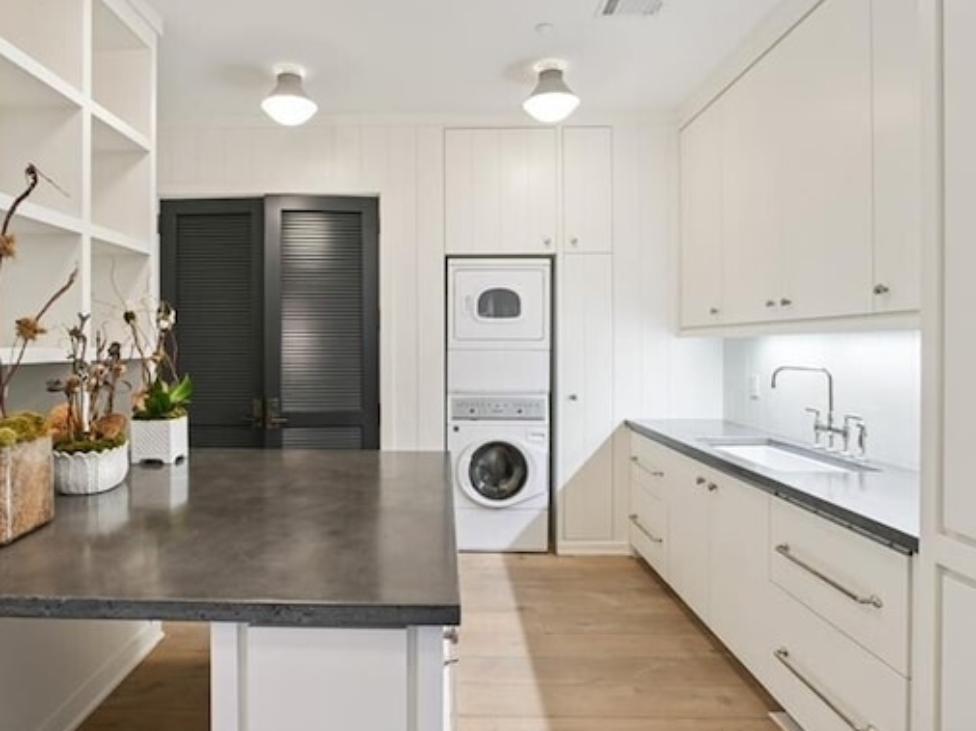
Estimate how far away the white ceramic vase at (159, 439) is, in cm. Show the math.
Edge pixels: (129, 439), (189, 439)
Actual size ≈ 19.9 cm
Size in pixels = 189 − 129 = 60 px
Focal length ≈ 610 px
Distance = focal length × actual size / size in pixels = 610 × 19.9 / 60 = 202.3 cm
